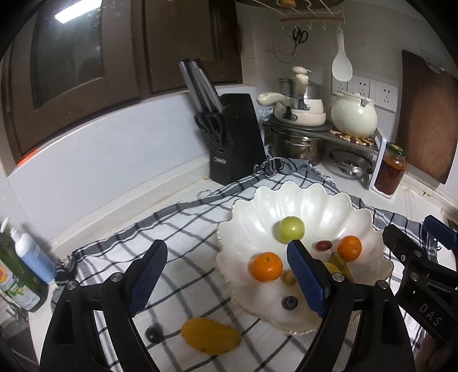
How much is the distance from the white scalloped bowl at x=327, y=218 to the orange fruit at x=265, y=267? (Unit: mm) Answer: 180 millimetres
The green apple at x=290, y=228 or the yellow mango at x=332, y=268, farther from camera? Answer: the green apple
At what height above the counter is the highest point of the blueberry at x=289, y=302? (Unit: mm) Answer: 24 millimetres
